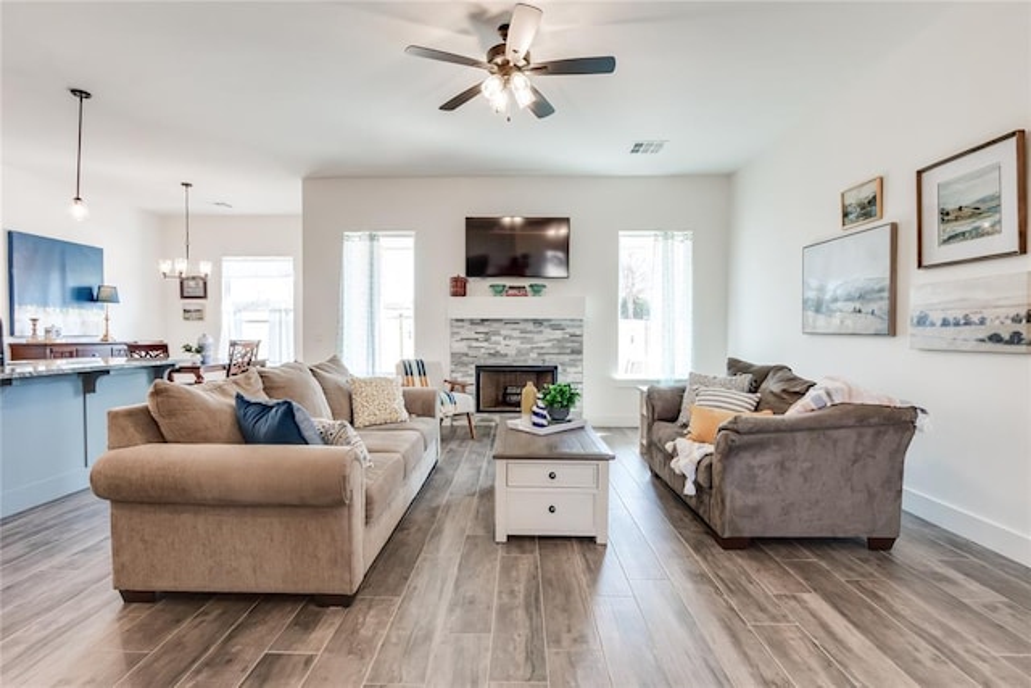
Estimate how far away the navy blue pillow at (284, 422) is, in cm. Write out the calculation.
Opposite edges: (236, 421), (315, 423)
Actual size ≈ 34.7 cm
Size in the image = √((315 - 236)² + (423 - 421)²) = 79 px
Focal length ≈ 470 px
Distance = focal length · actual size / size in the image = 470 · 34.7 / 79 = 206.4 cm
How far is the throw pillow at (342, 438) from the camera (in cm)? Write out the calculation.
Opposite edges: (312, 420), (369, 452)
Actual size ≈ 31.3 cm
Size in the image = √((369 - 312)² + (452 - 420)²) = 65 px
Distance = focal length · actual size / size in the image = 470 · 31.3 / 65 = 226.3 cm
